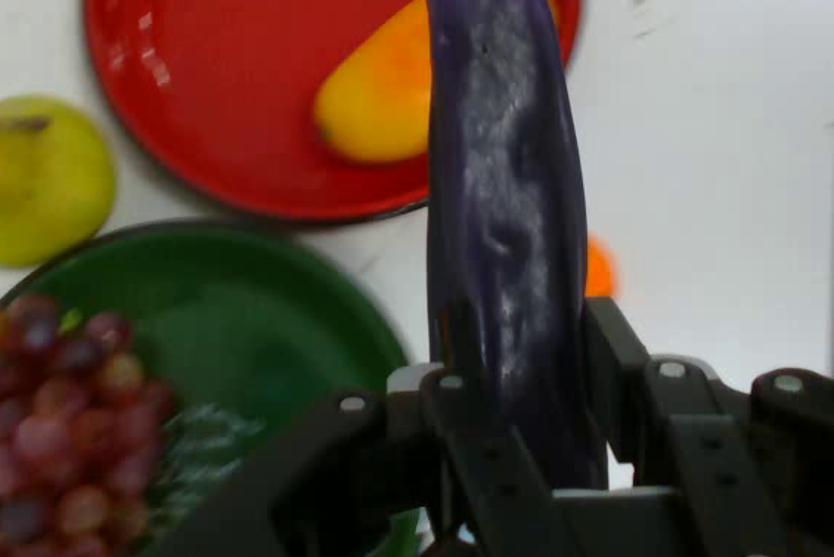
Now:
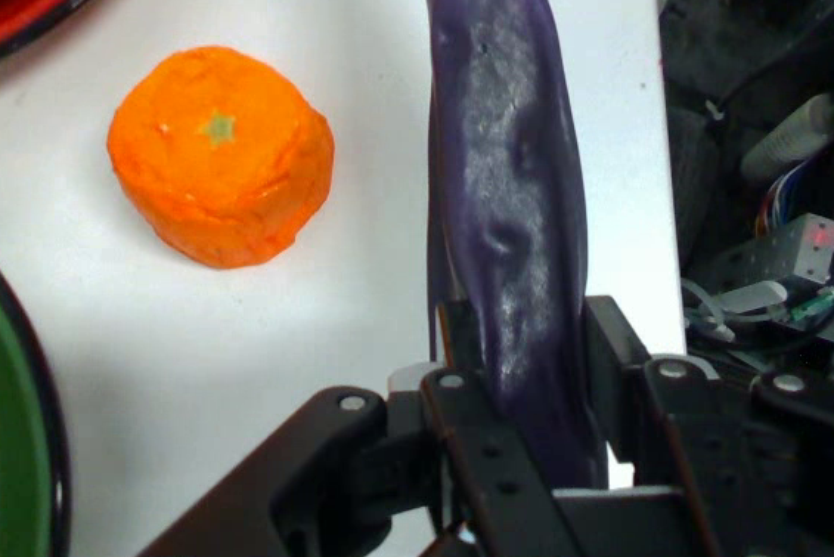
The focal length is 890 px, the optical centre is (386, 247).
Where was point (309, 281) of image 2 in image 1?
hidden
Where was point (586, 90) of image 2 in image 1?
[785, 275]
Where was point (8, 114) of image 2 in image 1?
[396, 235]
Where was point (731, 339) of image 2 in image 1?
hidden
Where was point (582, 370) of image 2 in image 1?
moved
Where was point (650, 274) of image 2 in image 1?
hidden
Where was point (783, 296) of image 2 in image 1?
out of view
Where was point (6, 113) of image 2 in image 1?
[395, 234]
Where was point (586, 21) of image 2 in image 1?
[789, 227]
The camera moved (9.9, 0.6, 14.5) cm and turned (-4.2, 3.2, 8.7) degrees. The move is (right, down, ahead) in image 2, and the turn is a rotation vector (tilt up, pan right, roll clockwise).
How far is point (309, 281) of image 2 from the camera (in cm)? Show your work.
In image 1: hidden, so can't triangulate
Depth by eye ≈ 28.0 cm
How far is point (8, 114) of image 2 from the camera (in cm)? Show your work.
In image 1: (396, 235)
Lens distortion: small
Without the rotation = (396, 235) rotated by (4.2, -3.2, -8.7) degrees = (339, 172)
Parallax in x = 339 - 8 = 331 px
Pixels from centre = 339 - 386 = -47 px
Depth = (focal length * move right - pixels from centre * move ahead) / parallax = (890 * 9.9 - (-47) * 14.5) / 331 = (8811 - (-681.5)) / 331 = 9492.5 / 331 = 28.7 cm
